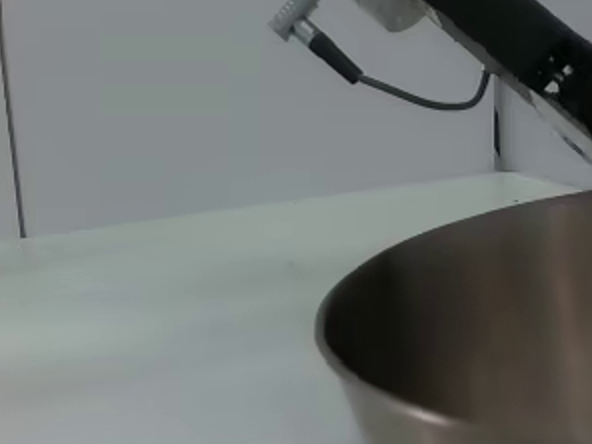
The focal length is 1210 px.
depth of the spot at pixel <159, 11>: 87.5 centimeters
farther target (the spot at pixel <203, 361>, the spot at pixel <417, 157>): The spot at pixel <417, 157>
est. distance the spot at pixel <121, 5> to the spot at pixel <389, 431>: 60.1 centimeters
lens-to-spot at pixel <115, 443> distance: 50.5 centimeters
